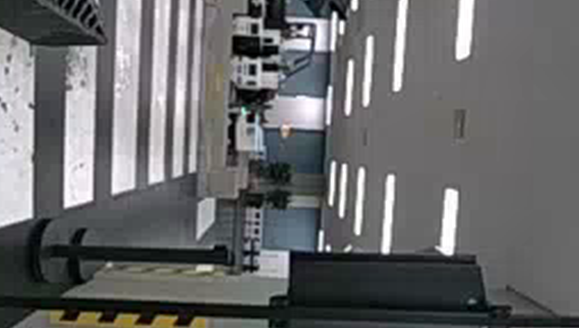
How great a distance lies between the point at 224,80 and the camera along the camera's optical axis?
762.8cm

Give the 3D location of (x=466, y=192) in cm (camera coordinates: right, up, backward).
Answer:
(151.8, -24.9, -423.7)

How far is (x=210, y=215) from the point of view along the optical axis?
27.232 ft

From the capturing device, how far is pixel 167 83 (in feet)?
15.583

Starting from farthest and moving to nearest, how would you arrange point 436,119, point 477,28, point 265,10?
point 265,10 > point 436,119 > point 477,28

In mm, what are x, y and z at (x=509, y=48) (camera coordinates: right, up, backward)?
(1591, 832, -3608)

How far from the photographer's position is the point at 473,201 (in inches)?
160.34

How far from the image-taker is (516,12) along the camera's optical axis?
3.546 meters

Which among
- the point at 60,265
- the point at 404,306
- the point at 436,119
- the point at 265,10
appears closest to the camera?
the point at 404,306

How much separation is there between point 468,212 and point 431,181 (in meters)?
1.079

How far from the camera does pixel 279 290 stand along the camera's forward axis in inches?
113.56

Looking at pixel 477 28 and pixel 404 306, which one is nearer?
pixel 404 306

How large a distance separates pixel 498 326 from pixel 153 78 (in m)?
3.417

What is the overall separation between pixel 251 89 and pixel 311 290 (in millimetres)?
8884

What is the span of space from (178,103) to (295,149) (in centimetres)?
775.8

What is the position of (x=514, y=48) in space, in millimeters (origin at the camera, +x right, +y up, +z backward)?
(1599, 819, -3552)

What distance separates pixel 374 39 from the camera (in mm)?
8535

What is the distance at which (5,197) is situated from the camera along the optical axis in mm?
2006

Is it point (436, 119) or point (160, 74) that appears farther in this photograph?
point (436, 119)

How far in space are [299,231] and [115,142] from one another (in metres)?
10.041

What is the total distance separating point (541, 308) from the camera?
282.5 centimetres

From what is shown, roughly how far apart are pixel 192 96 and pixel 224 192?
70.28 inches

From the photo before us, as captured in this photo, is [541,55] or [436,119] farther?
[436,119]
